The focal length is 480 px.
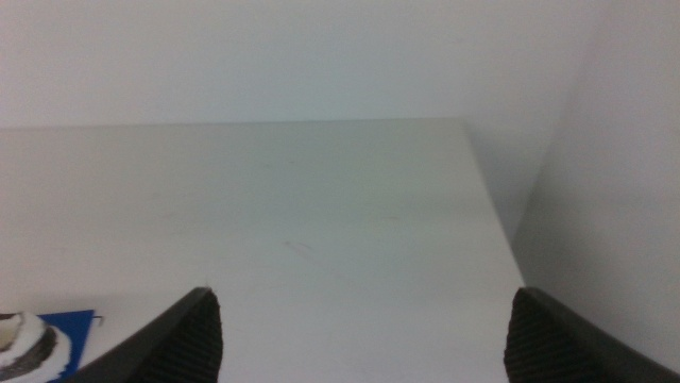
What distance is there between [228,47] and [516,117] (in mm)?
410

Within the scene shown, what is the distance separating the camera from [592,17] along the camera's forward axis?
0.595 m

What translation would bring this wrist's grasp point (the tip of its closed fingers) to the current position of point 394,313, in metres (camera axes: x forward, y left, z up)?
(0.328, -0.045, -0.082)

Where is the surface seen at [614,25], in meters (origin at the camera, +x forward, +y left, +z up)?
(0.571, -0.326, 0.196)

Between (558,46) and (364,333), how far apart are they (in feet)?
1.466

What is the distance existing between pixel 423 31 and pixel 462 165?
174 mm

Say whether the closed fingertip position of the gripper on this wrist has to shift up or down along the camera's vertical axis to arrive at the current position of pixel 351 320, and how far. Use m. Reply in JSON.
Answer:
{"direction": "down", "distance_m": 0.087}

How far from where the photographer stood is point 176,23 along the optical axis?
561 mm

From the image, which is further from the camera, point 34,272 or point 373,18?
point 373,18

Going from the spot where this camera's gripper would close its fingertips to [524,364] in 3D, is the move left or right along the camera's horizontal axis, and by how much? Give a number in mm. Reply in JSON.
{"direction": "right", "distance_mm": 35}

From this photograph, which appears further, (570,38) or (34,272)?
(570,38)

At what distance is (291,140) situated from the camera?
65.4 centimetres

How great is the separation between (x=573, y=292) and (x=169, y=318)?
70.0 centimetres

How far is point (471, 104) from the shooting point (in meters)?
0.673

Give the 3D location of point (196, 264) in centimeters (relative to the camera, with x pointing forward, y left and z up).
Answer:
(48.7, 14.5, -7.4)

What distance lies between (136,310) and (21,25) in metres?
0.357

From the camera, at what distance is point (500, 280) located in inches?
18.91

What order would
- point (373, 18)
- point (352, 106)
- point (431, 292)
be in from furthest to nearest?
1. point (352, 106)
2. point (373, 18)
3. point (431, 292)

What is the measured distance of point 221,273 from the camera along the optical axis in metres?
0.478

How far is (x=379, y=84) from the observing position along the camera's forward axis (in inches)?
25.16

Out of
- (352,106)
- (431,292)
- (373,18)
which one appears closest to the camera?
(431,292)

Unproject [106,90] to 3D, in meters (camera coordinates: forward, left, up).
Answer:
(0.612, 0.294, 0.126)

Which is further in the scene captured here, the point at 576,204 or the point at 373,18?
the point at 576,204

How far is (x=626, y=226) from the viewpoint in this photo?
56.1cm

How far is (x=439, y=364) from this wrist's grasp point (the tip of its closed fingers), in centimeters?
32.2

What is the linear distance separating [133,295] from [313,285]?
17.1cm

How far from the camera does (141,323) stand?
17.09 inches
